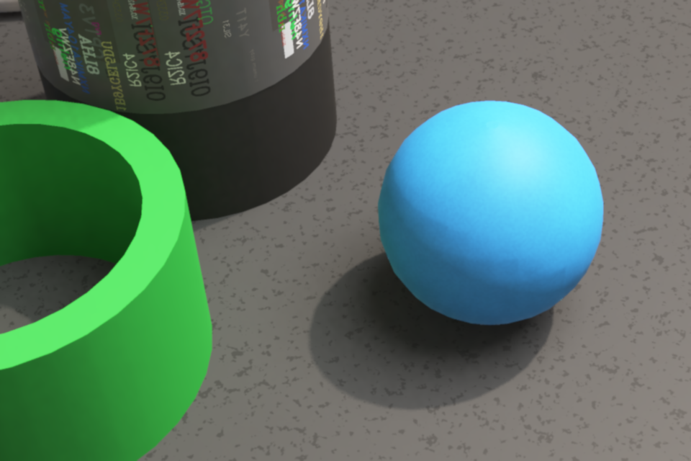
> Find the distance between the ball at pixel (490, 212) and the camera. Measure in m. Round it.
0.28 m
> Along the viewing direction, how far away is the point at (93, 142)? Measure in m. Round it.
0.31 m
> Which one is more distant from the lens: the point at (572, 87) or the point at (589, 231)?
The point at (572, 87)
